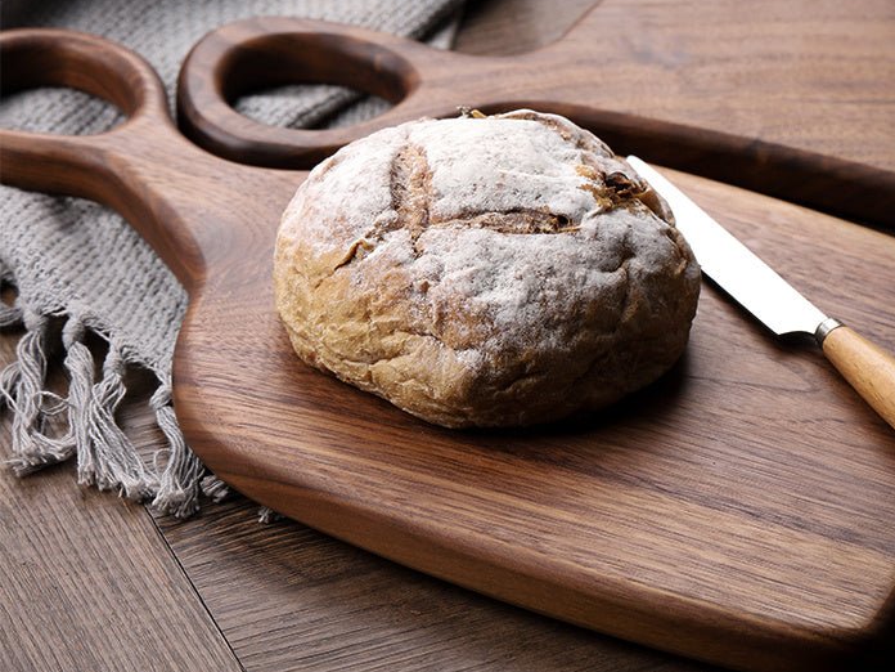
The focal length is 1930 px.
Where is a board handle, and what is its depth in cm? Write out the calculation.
Location: (306, 65)
Endpoints: (178, 98), (491, 62)
Span in pixels = sqrt((491 - 178)**2 + (98 - 62)**2) = 315 px
Physical span ~ 12.1 cm
Depth = focal length * physical span / span in pixels = 1930 * 12.1 / 315 = 74.1 cm
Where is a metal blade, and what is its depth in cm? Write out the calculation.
Location: (734, 263)
Endpoints: (629, 160), (814, 332)
Span in pixels = sqrt((814 - 629)**2 + (332 - 160)**2) = 253 px
Physical span ~ 8.3 cm
Depth = focal length * physical span / span in pixels = 1930 * 8.3 / 253 = 63.3 cm
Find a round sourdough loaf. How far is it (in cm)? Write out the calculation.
Location: (486, 269)
Endpoints: (278, 250), (698, 289)
Span in pixels = sqrt((698 - 278)**2 + (289 - 250)**2) = 422 px
Physical span ~ 12.8 cm
Depth = focal length * physical span / span in pixels = 1930 * 12.8 / 422 = 58.5 cm
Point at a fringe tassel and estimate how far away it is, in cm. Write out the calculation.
Location: (100, 420)
Endpoints: (72, 319), (130, 498)
Span in pixels = sqrt((130 - 72)**2 + (498 - 319)**2) = 188 px
Physical span ~ 6.1 cm
Depth = focal length * physical span / span in pixels = 1930 * 6.1 / 188 = 62.6 cm
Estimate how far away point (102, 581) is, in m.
0.588
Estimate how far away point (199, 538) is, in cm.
60.0
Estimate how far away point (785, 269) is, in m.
0.644
